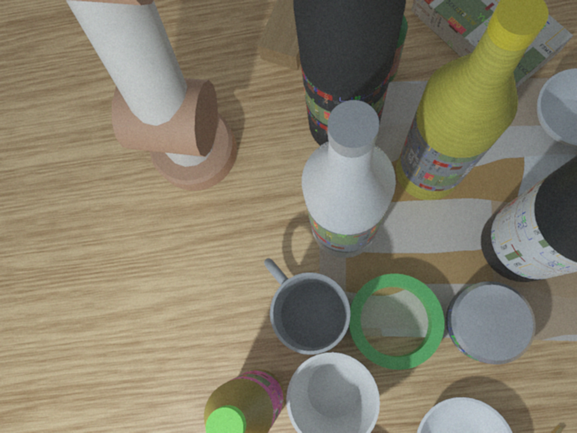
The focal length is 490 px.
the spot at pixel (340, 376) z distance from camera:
0.538m
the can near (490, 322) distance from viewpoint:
0.506m
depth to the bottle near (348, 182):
0.345m
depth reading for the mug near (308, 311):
0.556m
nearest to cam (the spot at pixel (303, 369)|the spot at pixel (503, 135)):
the spot at pixel (303, 369)
